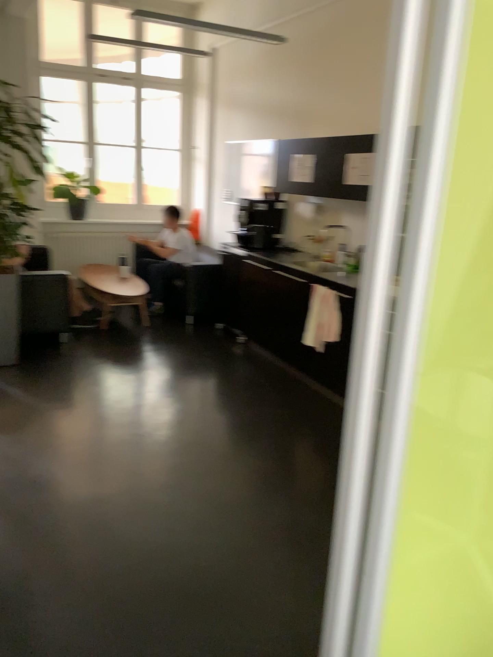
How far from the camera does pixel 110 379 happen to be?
416cm

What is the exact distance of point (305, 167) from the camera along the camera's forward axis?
4582 mm

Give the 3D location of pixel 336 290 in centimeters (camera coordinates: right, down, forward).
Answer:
(66, -23, 396)

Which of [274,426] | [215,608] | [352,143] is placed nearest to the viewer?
[215,608]

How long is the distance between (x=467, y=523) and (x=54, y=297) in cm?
415

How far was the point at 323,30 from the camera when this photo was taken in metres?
4.45

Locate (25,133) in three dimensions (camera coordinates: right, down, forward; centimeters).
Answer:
(-159, -136, 396)

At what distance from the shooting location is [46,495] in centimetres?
268

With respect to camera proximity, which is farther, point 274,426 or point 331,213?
point 331,213

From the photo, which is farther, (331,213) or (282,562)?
(331,213)

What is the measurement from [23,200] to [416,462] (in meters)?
3.67

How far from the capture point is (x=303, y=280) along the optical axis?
420cm

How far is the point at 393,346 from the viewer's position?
3.59 feet

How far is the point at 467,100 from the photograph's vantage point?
98 cm

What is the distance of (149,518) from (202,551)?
342mm

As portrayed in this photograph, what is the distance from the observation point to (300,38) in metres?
4.66

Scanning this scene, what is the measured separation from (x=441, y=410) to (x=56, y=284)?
413cm

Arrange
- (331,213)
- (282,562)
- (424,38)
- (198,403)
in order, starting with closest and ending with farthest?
(424,38)
(282,562)
(198,403)
(331,213)

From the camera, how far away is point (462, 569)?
143cm

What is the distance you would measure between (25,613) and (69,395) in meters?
1.99

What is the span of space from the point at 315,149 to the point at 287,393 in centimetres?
195

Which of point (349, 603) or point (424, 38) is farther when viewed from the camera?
point (349, 603)

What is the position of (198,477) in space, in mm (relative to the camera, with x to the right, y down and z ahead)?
(-255, 834, 2922)
